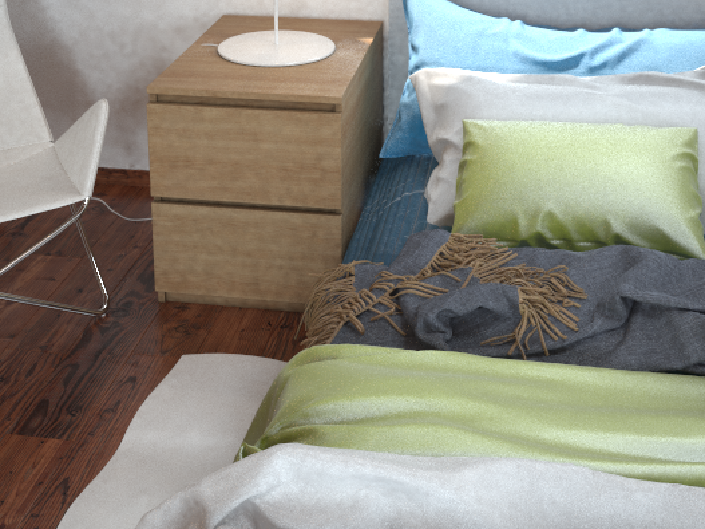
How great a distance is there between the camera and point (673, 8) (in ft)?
9.22

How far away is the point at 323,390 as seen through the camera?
1.72 metres

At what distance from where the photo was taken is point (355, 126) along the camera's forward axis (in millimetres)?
2636

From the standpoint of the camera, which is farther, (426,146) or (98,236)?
(98,236)

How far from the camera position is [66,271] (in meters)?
2.87

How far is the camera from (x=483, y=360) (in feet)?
5.88

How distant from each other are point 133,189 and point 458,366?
1.73 metres

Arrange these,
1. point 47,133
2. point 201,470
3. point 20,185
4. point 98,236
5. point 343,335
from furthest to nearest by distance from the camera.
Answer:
1. point 98,236
2. point 47,133
3. point 20,185
4. point 201,470
5. point 343,335

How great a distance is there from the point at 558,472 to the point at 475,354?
0.37m

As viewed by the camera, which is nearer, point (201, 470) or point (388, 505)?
point (388, 505)

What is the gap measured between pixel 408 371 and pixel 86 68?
69.9 inches

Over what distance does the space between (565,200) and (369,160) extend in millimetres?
794

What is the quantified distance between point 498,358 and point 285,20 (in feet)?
4.72

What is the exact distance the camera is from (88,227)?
121 inches

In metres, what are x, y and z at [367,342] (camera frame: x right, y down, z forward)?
(0.02, 0.12, 1.99)

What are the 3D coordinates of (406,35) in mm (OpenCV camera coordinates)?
(138, -576, 2955)

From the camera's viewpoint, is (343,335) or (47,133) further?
(47,133)

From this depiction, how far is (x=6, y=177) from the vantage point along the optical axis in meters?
2.64

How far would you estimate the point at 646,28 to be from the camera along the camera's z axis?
2722mm

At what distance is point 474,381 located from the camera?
1.72 m

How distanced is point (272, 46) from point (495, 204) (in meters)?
0.77

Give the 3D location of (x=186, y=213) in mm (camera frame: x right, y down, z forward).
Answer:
(-364, -111, 2607)

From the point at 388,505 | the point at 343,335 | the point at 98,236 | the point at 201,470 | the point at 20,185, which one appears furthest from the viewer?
the point at 98,236
